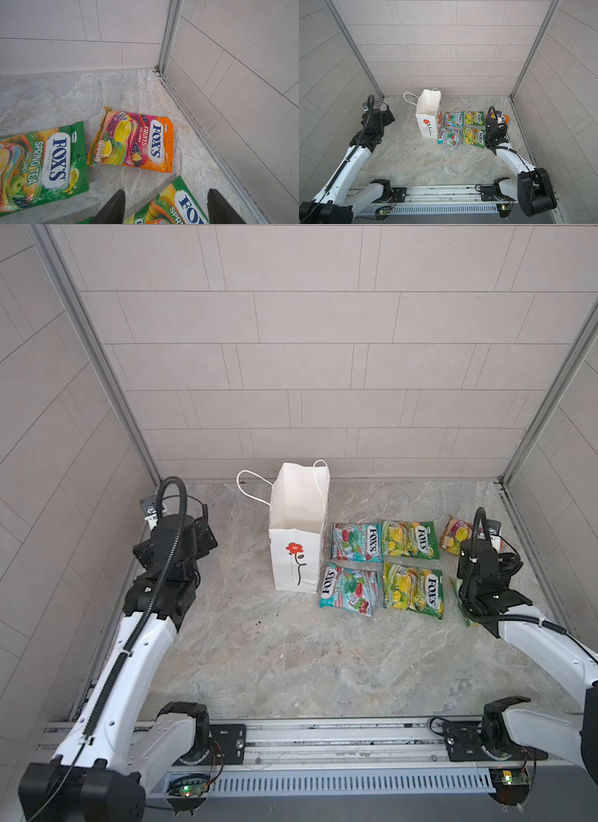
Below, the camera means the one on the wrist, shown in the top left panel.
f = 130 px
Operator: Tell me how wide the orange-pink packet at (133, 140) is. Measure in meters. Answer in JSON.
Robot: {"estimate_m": 0.114}
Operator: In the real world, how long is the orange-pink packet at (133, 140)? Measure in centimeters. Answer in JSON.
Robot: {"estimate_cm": 16.0}
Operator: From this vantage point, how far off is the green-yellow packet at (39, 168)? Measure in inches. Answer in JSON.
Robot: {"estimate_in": 7.9}
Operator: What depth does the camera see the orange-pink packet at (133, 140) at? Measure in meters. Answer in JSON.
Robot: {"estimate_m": 0.259}
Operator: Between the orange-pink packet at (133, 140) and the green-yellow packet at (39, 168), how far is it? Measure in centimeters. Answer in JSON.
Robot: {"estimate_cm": 14.8}
